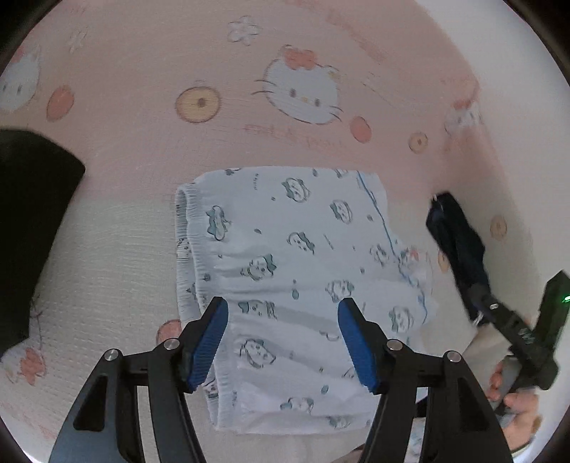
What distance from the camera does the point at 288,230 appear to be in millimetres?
266

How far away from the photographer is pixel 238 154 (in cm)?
27.8

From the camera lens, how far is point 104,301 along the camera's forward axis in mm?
154

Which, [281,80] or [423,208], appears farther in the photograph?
[423,208]

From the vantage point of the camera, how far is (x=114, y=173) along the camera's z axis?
199 millimetres

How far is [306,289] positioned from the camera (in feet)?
0.80

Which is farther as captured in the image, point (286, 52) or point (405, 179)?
point (405, 179)

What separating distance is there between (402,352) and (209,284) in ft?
0.59

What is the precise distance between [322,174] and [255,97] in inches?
6.40

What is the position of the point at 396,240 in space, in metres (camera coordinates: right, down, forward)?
(0.197, -0.001, 0.343)

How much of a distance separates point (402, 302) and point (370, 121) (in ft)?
1.23

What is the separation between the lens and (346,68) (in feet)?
1.02

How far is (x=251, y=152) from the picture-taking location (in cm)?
28.7

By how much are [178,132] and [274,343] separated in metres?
0.28

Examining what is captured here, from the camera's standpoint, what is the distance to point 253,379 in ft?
0.57

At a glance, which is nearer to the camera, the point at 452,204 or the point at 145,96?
the point at 145,96

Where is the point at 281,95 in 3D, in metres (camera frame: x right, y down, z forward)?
(-0.001, -0.233, 0.296)

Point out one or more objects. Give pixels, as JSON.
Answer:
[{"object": "pink bedsheet", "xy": [179, 63]}]
